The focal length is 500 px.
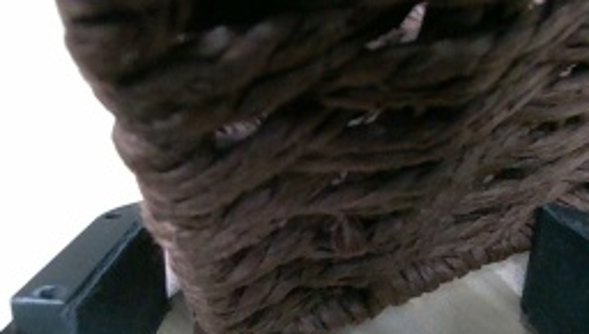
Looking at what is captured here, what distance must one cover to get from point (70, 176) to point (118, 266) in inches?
2.19

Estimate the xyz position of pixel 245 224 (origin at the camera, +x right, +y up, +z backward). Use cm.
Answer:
(-0.5, -0.6, -4.8)

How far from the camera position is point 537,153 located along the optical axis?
6.7cm

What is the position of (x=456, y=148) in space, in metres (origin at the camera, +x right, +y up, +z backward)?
(0.017, 0.002, -0.051)

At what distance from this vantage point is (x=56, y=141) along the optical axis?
122 millimetres

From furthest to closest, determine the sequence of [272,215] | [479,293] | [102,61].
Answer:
[479,293], [272,215], [102,61]

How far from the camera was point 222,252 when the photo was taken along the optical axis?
0.050 metres

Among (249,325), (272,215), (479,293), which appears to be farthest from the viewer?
(479,293)

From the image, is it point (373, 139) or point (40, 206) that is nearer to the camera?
point (373, 139)

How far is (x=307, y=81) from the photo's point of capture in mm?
35

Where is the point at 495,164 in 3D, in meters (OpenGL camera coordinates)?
(0.027, 0.000, -0.066)

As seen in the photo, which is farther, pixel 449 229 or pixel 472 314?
pixel 472 314

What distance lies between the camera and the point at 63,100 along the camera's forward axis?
0.129m

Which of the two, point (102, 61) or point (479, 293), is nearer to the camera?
point (102, 61)

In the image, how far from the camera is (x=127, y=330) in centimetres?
7.2

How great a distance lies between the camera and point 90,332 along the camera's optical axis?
0.061m

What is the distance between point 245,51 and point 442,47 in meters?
0.015

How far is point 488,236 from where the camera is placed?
85mm

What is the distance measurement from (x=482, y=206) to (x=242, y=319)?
39 mm

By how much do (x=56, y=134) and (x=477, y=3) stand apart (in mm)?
113

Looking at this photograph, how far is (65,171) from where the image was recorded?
117 millimetres

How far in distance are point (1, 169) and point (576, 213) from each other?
121 millimetres
